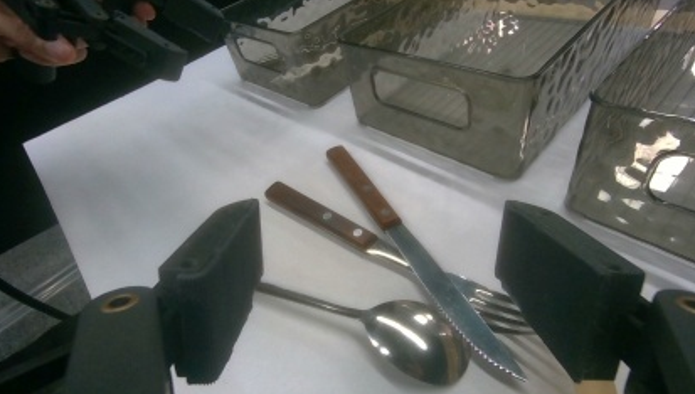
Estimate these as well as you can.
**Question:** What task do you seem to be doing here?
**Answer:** Sorting cutlery into bins

**Question:** Depth to the spoon at (403, 327), please. Answer in inches. Digits only.
**Answer:** 7.1

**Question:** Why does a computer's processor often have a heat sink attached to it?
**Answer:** A heat sink draws heat away from the processor so it doesn't overheat.

**Question:** Which is nearer to the camera, would you say: pixel (303, 194) or pixel (396, 334)?
**Answer:** pixel (396, 334)

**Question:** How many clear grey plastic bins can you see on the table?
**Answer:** Three bins

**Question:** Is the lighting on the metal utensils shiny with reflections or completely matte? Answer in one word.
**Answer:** Shiny

**Question:** What's the 3D distance the spoon at (403, 327) to pixel (322, 293) (inches)? Digits only.
**Answer:** 2.1

